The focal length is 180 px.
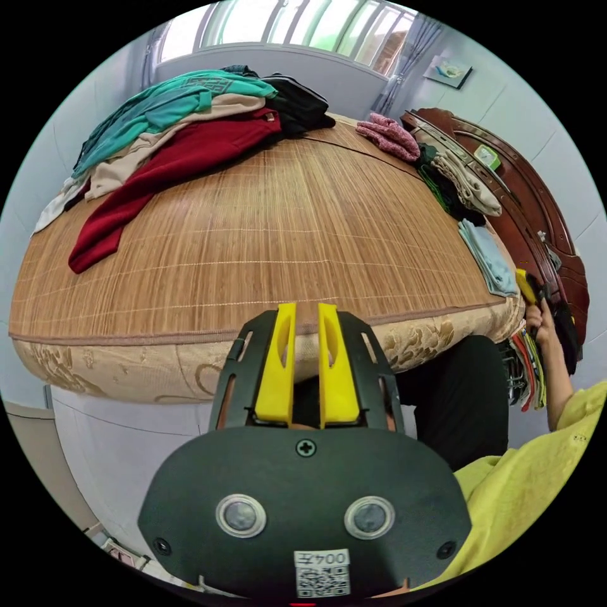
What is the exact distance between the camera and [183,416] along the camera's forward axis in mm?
575

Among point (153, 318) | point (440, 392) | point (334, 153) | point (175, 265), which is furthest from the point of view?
point (334, 153)

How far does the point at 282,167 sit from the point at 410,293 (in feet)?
1.484

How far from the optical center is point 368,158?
1.886 ft

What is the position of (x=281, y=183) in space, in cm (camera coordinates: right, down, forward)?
(-5.7, -30.2, 36.5)

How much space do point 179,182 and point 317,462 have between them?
20.91 inches

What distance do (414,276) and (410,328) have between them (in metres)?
0.130

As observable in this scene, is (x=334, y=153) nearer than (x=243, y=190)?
No

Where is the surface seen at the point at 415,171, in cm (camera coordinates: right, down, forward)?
(63.6, -78.9, 72.4)

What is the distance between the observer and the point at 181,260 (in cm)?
23.4

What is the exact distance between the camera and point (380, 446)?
4.5 cm

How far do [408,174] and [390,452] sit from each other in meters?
1.075

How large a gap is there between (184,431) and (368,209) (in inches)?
41.32

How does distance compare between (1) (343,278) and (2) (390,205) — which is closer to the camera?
(1) (343,278)

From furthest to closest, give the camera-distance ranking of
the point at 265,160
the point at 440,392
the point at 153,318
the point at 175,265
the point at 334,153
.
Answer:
the point at 334,153 → the point at 265,160 → the point at 440,392 → the point at 175,265 → the point at 153,318

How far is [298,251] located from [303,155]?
42.8cm

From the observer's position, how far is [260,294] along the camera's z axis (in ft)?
0.814

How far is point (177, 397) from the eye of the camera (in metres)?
0.222

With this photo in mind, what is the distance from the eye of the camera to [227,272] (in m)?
0.248

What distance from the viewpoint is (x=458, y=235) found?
549 mm

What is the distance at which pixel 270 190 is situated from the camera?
345 mm

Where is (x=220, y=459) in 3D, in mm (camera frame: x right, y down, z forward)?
(-27, 47, 40)

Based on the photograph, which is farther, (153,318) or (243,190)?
(243,190)
